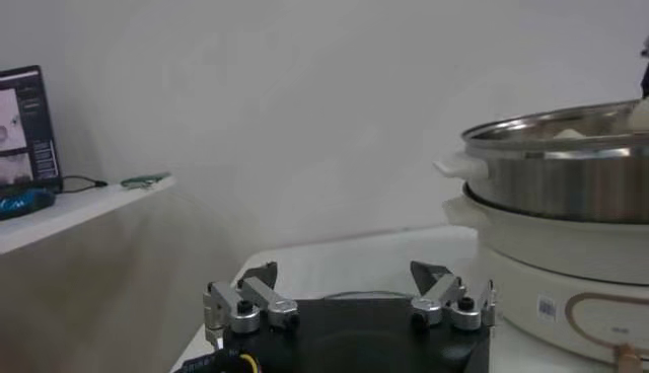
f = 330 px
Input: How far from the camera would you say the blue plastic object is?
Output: about 45.2 cm
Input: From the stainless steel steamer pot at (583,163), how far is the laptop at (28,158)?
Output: about 89.2 cm
